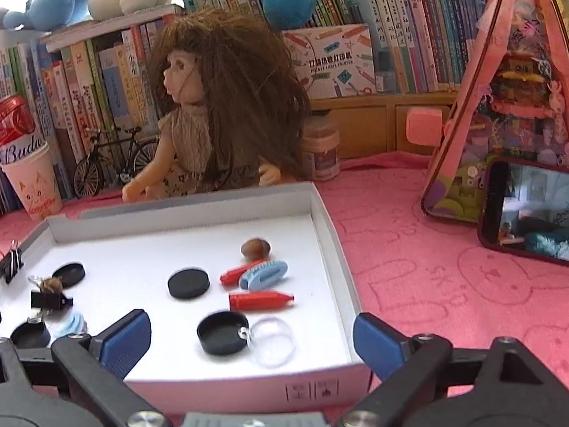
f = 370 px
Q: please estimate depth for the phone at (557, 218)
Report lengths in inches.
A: About 9.3 inches from the camera.
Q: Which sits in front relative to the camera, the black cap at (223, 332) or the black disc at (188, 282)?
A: The black cap.
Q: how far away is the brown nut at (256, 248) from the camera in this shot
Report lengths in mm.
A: I'd say 309 millimetres.
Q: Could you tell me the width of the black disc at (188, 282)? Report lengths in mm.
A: 33 millimetres
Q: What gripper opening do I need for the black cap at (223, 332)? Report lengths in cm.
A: Approximately 3.3 centimetres.
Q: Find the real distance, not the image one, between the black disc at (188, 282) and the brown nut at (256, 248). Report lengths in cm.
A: About 6.4 centimetres, straight-line.
